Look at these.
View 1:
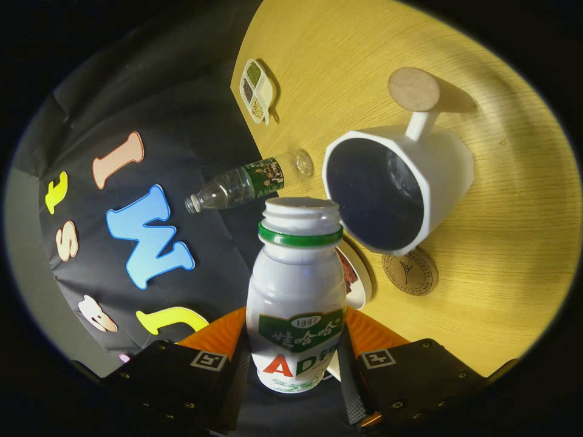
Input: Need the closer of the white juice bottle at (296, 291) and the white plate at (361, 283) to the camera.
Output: the white juice bottle
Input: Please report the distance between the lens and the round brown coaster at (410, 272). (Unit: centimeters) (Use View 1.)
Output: 22.8 centimetres
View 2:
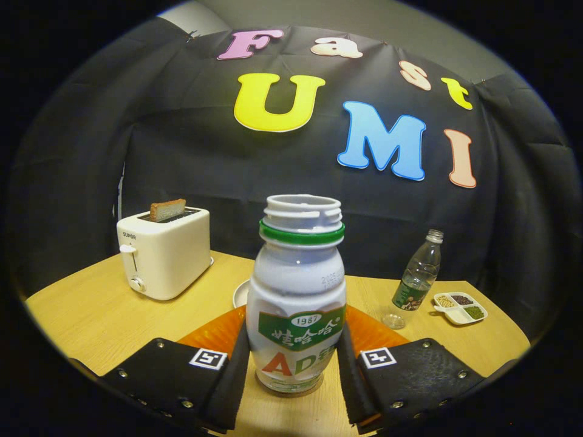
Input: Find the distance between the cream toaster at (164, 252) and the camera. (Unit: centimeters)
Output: 28.9 centimetres
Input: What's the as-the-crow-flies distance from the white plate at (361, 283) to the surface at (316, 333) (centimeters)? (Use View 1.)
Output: 25.9 centimetres
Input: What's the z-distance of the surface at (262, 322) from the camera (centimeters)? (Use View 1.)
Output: 8.9 centimetres
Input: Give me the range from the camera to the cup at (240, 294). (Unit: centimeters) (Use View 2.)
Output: 35.1 centimetres
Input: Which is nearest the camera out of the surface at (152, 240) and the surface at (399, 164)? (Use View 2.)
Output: the surface at (152, 240)
